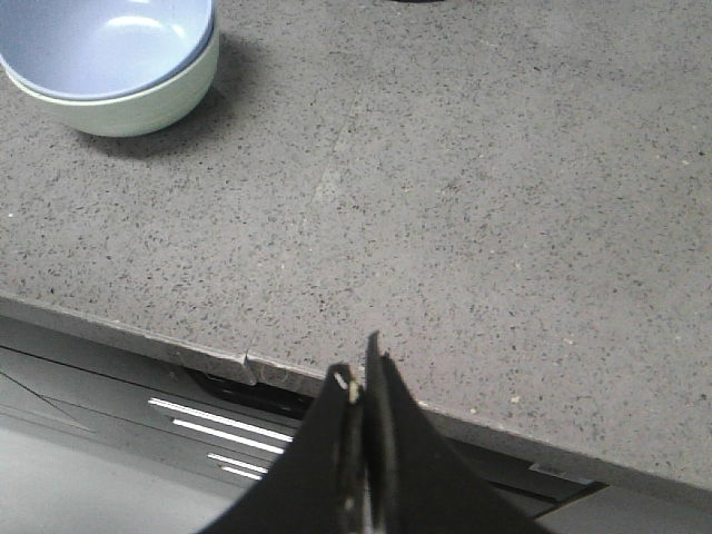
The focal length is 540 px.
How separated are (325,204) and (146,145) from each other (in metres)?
0.133

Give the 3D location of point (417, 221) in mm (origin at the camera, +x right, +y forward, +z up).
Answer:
(35, 328, 20)

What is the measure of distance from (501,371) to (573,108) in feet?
0.656

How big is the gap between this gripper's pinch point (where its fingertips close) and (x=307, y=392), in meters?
0.189

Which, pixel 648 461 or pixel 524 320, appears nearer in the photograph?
pixel 648 461

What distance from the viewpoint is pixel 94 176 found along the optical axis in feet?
1.164

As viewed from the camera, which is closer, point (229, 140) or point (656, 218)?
point (656, 218)

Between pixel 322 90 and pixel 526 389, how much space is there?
0.246m

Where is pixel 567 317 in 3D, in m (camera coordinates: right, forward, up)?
(0.111, 0.291, -0.033)

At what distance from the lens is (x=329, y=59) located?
409 millimetres

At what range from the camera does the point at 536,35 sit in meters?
0.416

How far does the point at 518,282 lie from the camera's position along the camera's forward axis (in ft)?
0.996

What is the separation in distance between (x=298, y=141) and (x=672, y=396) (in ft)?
0.855

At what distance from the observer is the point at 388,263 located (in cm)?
31.3

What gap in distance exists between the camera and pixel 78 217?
0.337 meters

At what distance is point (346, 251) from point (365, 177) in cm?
5.7

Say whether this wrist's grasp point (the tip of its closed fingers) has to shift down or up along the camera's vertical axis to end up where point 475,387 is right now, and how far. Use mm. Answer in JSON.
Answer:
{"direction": "down", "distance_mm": 34}

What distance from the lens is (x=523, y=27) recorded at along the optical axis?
1.383ft

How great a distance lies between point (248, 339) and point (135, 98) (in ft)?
0.503

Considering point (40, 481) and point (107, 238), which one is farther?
point (40, 481)

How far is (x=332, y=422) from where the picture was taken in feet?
0.288

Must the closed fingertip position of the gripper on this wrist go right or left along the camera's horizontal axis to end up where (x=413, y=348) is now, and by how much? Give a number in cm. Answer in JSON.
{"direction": "right", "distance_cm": 2.7}

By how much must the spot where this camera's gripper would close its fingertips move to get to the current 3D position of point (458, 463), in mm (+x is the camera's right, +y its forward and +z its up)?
(13, -41, 3)

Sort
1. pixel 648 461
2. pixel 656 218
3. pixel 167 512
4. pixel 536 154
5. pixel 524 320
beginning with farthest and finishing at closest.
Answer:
pixel 167 512 > pixel 536 154 > pixel 656 218 > pixel 524 320 > pixel 648 461

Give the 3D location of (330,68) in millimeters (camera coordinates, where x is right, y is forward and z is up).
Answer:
(-21, 404, 138)

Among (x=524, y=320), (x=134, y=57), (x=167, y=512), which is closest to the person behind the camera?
(x=524, y=320)

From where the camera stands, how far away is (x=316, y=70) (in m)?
0.403
